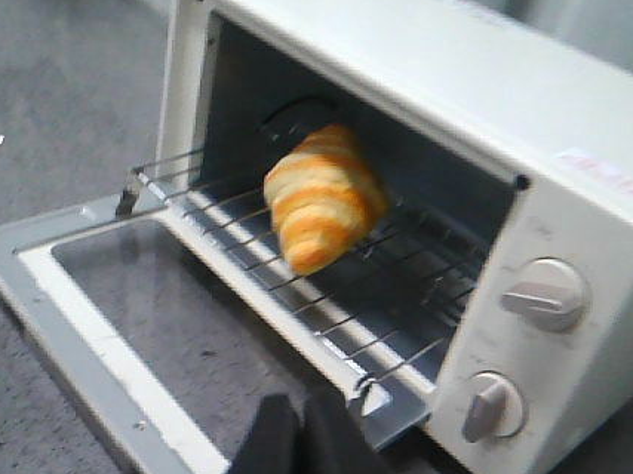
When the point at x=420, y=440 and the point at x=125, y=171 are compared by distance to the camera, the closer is the point at x=420, y=440.
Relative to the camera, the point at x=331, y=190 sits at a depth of 46.9 cm.
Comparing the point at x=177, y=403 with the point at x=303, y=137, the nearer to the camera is the point at x=177, y=403.
